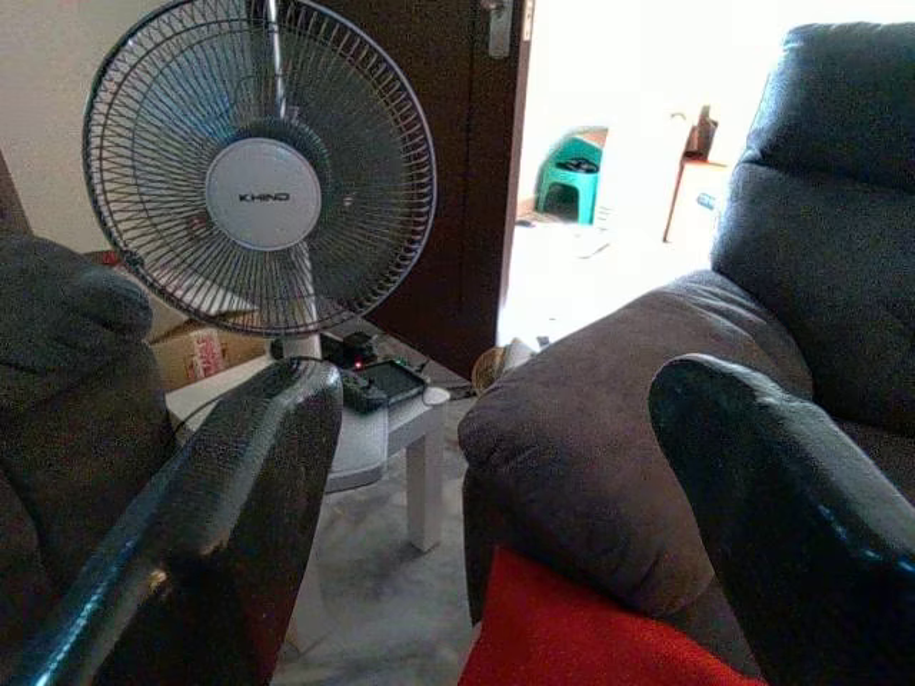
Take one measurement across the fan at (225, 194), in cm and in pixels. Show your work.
Actual size ~ 33.8 cm
Opposite edges: (141, 279), (375, 45)
Apparent size = sqrt((375 - 141)**2 + (279 - 45)**2) = 331 px
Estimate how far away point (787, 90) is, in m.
0.858
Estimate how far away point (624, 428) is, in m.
0.540
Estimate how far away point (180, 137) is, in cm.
57.0
